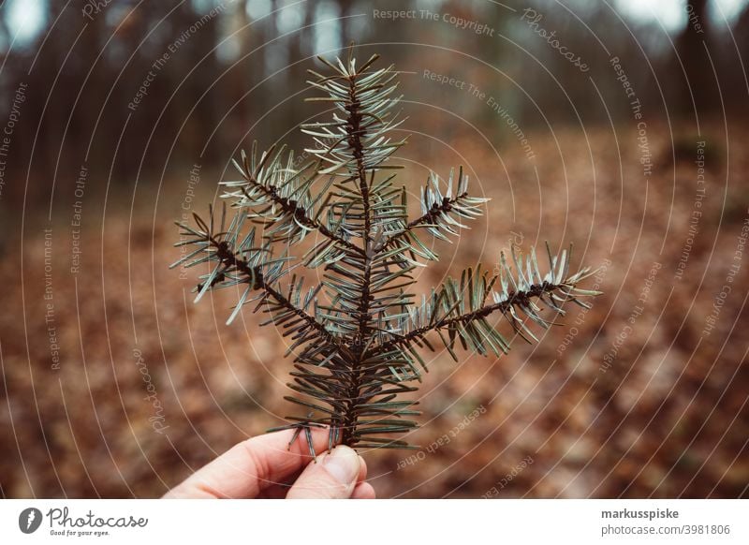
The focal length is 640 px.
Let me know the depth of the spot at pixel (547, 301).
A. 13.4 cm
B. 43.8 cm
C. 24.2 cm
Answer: C. 24.2 cm
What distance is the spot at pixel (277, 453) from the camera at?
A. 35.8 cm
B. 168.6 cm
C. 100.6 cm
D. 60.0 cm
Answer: A. 35.8 cm
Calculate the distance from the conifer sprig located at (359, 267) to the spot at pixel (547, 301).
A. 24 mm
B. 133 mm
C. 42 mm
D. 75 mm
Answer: D. 75 mm
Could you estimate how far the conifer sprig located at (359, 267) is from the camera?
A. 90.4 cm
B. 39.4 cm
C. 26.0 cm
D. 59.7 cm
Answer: C. 26.0 cm
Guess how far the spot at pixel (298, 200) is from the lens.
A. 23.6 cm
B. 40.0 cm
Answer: A. 23.6 cm
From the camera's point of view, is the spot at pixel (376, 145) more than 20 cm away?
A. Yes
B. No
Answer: A. Yes
